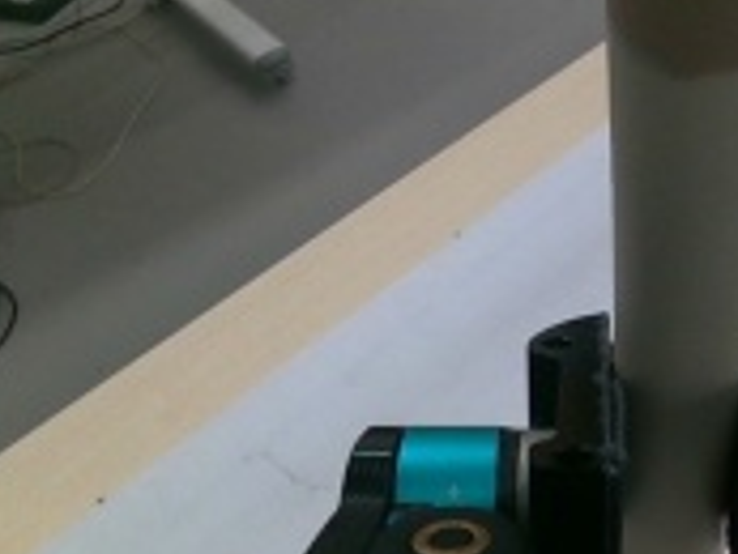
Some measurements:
sensor-to-white shaft located at [723, 189] distance - 73 mm
sensor-to-surface at [211, 343] distance - 466 mm
sensor-to-surface at [659, 377] distance - 89 mm
sensor-to-surface at [317, 441] distance - 395 mm
sensor-to-surface at [432, 262] distance - 454 mm
sensor-to-surface at [83, 313] distance - 1484 mm
